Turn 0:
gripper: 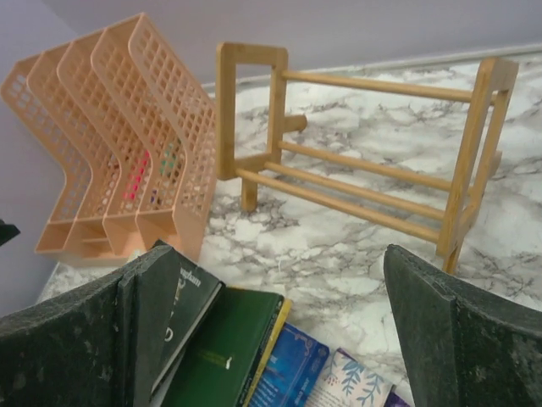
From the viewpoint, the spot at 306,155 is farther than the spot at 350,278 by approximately 4 inches.
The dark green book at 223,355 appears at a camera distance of 19 inches.
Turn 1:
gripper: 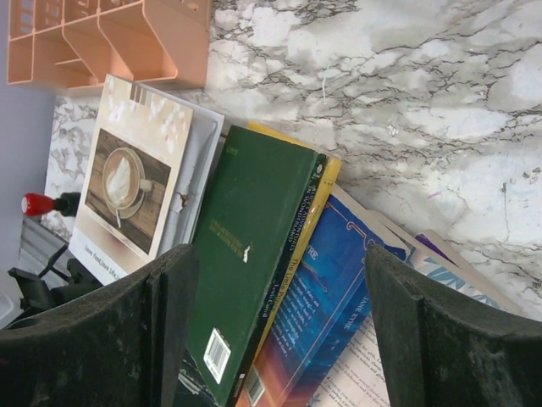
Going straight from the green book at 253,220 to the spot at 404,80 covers 7 inches.
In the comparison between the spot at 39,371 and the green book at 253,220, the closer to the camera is the spot at 39,371.
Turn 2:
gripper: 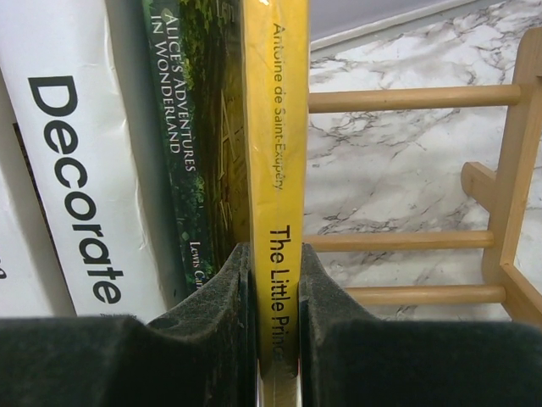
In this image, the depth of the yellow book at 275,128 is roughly 3 inches.
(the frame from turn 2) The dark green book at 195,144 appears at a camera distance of 5 inches.
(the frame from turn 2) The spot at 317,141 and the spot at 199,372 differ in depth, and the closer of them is the spot at 199,372.
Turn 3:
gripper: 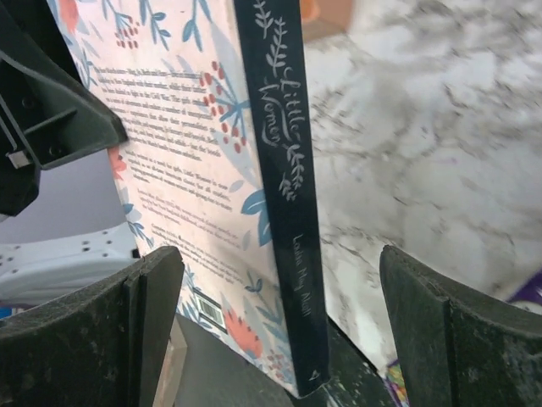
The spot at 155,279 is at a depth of 5 inches.
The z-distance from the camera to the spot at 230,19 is 4 inches.
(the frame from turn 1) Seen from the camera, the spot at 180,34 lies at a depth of 16 inches.
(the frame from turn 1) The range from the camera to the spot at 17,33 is 22 inches.
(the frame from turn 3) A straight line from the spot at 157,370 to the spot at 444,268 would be 9 inches long.
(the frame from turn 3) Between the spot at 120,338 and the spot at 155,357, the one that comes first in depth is the spot at 120,338.
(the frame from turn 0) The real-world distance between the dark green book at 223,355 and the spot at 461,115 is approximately 20 inches.
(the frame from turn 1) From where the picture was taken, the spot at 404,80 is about 12 inches away.
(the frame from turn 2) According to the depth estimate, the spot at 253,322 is 4 inches from the camera.
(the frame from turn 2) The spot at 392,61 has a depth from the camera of 17 inches.
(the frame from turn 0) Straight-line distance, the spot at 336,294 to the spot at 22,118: 27 inches.
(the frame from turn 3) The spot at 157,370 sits 5 inches from the camera.
